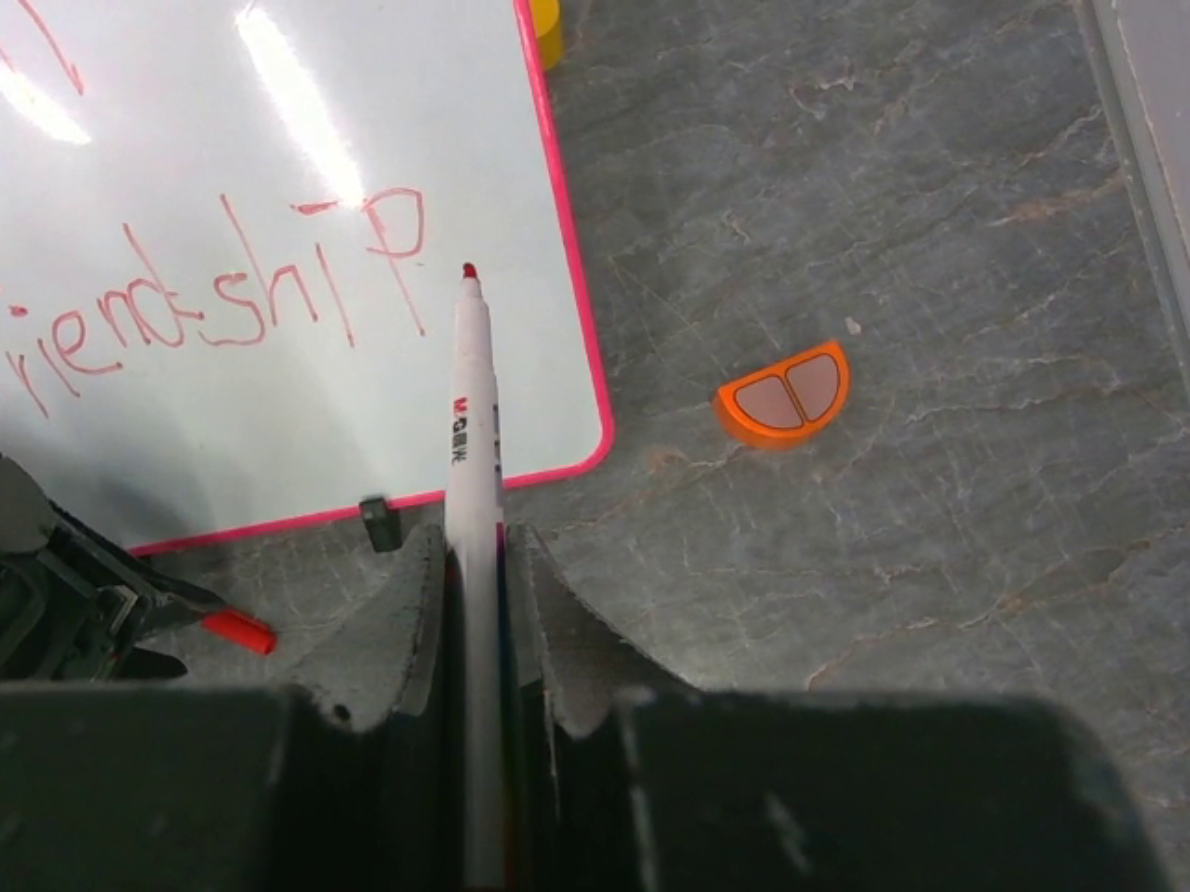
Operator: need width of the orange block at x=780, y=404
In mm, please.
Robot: 40 mm
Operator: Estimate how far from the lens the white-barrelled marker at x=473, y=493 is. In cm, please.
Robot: 13.9 cm
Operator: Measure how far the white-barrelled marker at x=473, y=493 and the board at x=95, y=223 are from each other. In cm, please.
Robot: 28.9 cm
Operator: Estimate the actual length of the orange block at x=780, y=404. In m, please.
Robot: 0.063 m
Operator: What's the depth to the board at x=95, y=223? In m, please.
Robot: 0.349 m
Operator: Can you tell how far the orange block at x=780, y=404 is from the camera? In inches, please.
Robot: 15.5 in
